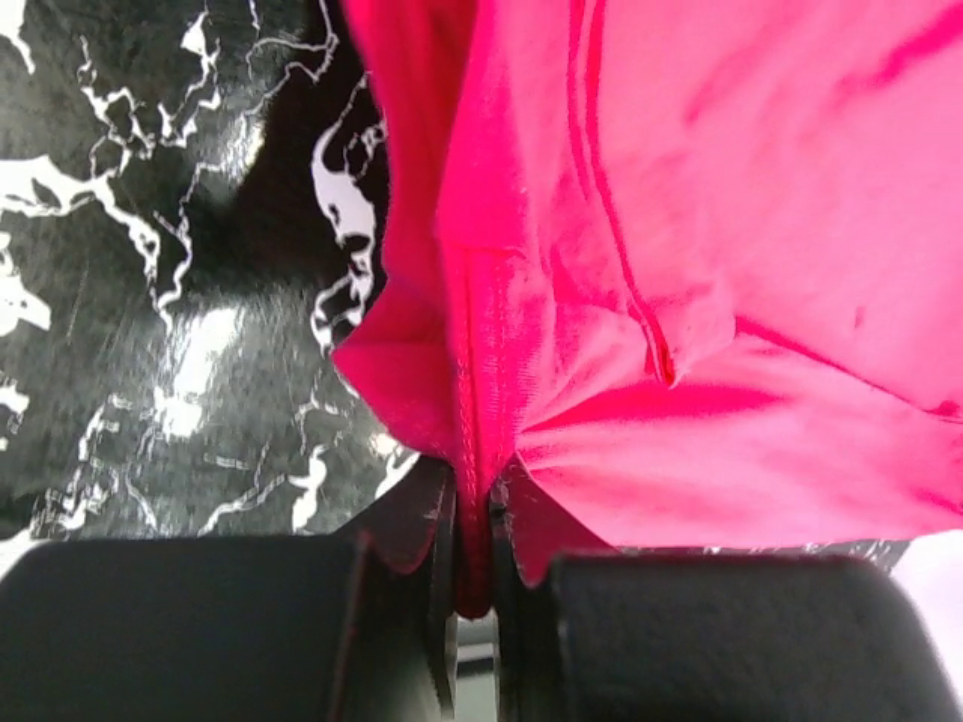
the red fabric @ column 673, row 241 lateral side: Right.
fingertip plane to the red fabric @ column 673, row 241: 9.5 cm.
